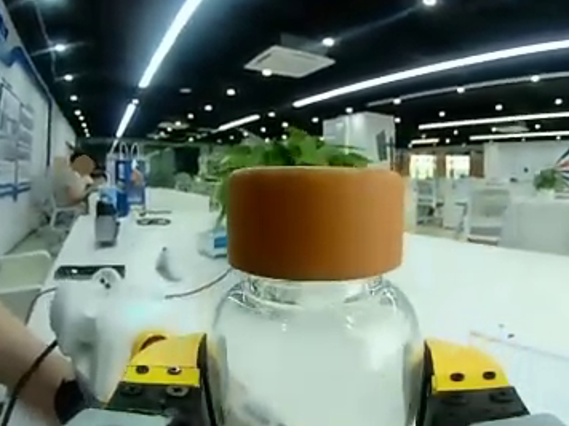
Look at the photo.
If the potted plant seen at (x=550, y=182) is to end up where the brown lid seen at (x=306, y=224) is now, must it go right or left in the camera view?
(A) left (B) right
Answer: (A)
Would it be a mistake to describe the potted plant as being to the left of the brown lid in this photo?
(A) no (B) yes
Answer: (B)
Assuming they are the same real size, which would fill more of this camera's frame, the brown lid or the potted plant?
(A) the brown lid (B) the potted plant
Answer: (A)
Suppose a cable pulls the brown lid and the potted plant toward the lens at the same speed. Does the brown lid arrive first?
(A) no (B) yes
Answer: (B)
